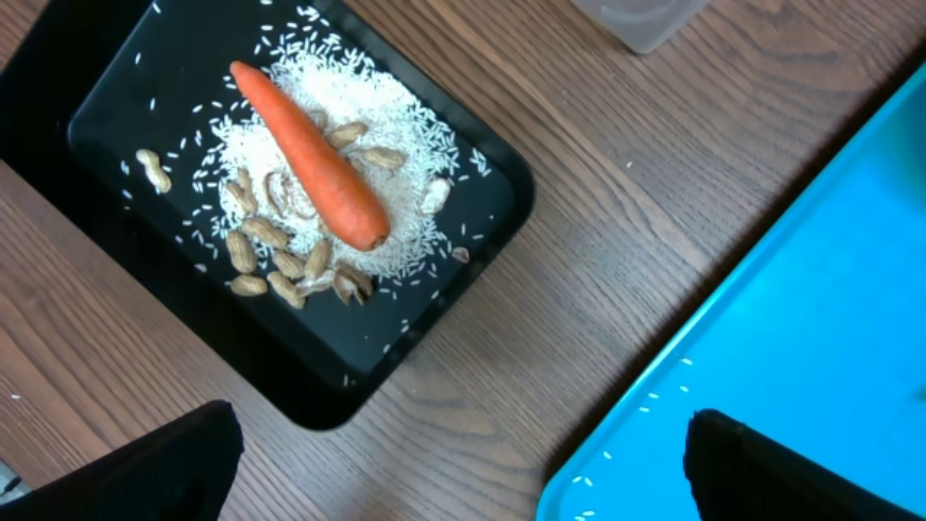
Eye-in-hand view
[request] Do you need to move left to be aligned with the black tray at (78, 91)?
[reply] Yes
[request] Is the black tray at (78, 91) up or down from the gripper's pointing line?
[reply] Up
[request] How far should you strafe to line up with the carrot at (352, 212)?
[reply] Left 56 mm
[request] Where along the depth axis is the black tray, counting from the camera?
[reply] 282 mm
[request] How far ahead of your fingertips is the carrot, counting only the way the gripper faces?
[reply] 153 mm
